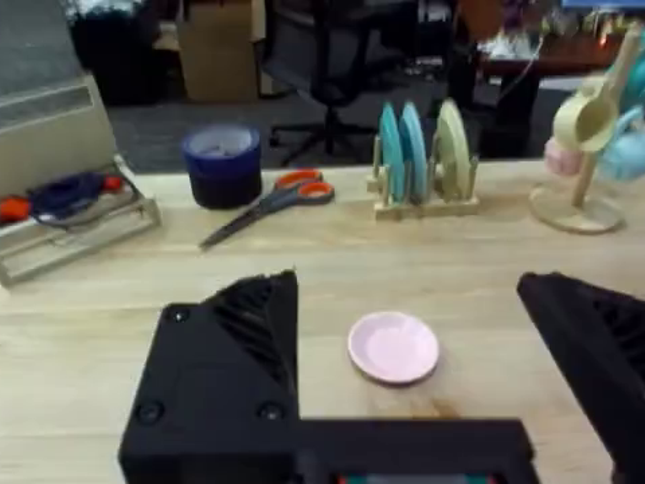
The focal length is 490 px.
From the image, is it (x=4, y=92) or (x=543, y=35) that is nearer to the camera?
(x=543, y=35)

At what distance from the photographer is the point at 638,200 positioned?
2.080 feet

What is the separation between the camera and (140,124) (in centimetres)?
289.0

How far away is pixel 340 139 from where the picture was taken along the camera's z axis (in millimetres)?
2403

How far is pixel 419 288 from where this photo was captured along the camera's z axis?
510 mm

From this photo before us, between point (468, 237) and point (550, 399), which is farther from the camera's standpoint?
point (468, 237)

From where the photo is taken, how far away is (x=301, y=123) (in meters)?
2.860

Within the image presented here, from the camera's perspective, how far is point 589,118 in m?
0.516

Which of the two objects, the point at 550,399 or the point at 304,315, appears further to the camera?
the point at 304,315

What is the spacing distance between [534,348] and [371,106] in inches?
107.16

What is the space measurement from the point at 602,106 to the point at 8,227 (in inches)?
25.21

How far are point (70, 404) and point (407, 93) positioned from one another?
10.026ft

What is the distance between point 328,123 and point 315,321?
2.061m

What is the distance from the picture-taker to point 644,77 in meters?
0.514

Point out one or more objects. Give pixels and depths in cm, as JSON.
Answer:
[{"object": "pink plate", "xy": [394, 346], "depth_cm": 44.2}]

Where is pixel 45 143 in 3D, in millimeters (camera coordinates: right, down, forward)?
(-331, -118, 569)

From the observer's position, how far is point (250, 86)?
9.967 feet

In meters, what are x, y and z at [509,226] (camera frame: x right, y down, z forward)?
(0.222, -0.018, 0.594)
